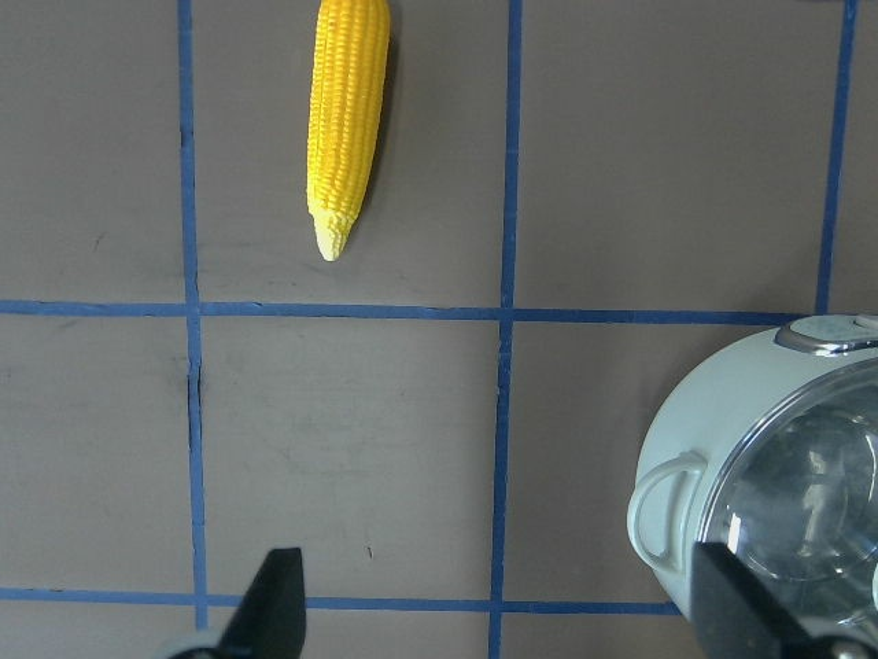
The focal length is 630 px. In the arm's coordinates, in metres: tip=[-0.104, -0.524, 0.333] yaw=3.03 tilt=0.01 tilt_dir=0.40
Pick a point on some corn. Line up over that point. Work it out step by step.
Corn: pixel (351, 40)
Where the gripper would land: (464, 358)
Offset right in the picture ≈ -0.073 m
Offset up in the picture ≈ 0.220 m
Picture right, in the arm's axes = (cos(yaw), sin(yaw)) = (cos(3.03), sin(3.03)) = (-0.994, 0.111)
Picture up, in the arm's axes = (-sin(yaw), cos(yaw)) = (-0.111, -0.994)
Move = offset right × picture right + offset up × picture up = -0.073 × (-0.994, 0.111) + 0.220 × (-0.111, -0.994) = (0.048, -0.227) m
Goal = tip + move = (-0.104, -0.524) + (0.048, -0.227) = (-0.056, -0.751) m
Length of the move = √(0.048² + (-0.227)²) = 0.232 m
Lined up to begin with (within 0.02 m)? 0.232 ≥ 0.02, so no
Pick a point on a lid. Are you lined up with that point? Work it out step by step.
Lid: pixel (793, 497)
Where the gripper would land: (464, 358)
Offset right in the picture ≈ 0.231 m
Offset up in the picture ≈ -0.095 m
Picture right, in the arm's axes = (cos(yaw), sin(yaw)) = (cos(3.03), sin(3.03)) = (-0.994, 0.111)
Picture up, in the arm's axes = (-sin(yaw), cos(yaw)) = (-0.111, -0.994)
Move = offset right × picture right + offset up × picture up = 0.231 × (-0.994, 0.111) + (-0.095) × (-0.111, -0.994) = (-0.219, 0.120) m
Goal = tip + move = (-0.104, -0.524) + (-0.219, 0.120) = (-0.323, -0.404) m
Length of the move = √((-0.219)² + 0.120²) = 0.250 m
Lined up (within 0.02 m)? 0.250 ≥ 0.02, so no
